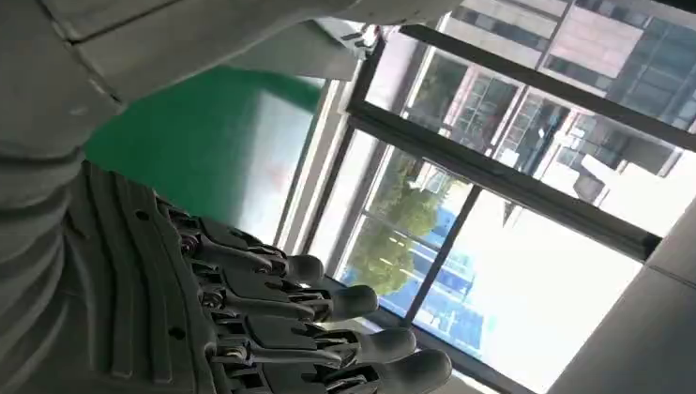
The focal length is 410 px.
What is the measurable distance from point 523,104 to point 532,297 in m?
1.217

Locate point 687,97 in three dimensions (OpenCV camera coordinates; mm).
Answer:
(1822, -537, 2139)

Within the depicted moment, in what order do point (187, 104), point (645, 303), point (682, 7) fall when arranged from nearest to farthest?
point (682, 7) < point (187, 104) < point (645, 303)

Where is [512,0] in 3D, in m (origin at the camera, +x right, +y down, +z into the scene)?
(0.978, -1.166, 2.408)

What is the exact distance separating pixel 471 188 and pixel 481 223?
24.1 cm

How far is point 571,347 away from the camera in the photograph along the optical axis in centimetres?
251.2

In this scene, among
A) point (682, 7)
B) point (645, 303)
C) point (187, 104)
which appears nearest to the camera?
point (682, 7)

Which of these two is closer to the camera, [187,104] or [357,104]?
[187,104]

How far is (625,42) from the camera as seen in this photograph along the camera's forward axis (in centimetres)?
222.5

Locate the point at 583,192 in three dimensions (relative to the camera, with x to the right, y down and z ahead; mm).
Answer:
(1402, -24, 2374)

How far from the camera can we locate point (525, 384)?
8.677ft

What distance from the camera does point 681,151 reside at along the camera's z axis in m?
2.170

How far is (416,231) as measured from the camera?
2772 mm

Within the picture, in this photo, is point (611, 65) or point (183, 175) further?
point (611, 65)

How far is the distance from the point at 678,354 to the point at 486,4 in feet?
7.410

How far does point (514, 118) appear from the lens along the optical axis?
97.12 inches

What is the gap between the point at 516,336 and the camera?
103.36 inches

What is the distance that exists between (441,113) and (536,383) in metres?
1.886

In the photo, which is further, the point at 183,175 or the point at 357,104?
the point at 357,104

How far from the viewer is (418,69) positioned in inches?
103.52

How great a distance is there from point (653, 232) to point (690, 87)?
0.803 meters

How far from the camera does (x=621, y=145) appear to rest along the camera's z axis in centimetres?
227.5

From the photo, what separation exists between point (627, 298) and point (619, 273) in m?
0.196
